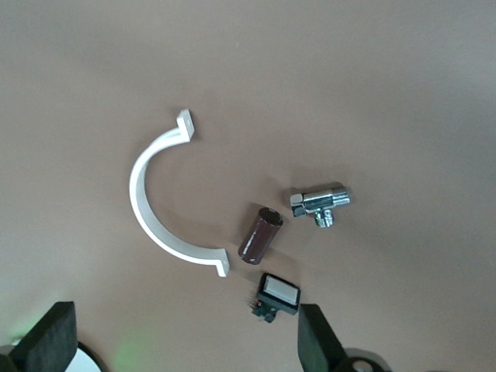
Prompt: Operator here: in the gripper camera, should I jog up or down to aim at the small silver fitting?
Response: up

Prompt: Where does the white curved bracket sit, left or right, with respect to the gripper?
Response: left

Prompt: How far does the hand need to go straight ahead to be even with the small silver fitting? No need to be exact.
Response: 9 in

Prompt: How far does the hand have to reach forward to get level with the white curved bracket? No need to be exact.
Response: 9 in

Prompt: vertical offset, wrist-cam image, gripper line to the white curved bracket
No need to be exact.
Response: up by 3 in

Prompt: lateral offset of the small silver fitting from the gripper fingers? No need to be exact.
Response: right by 5 in

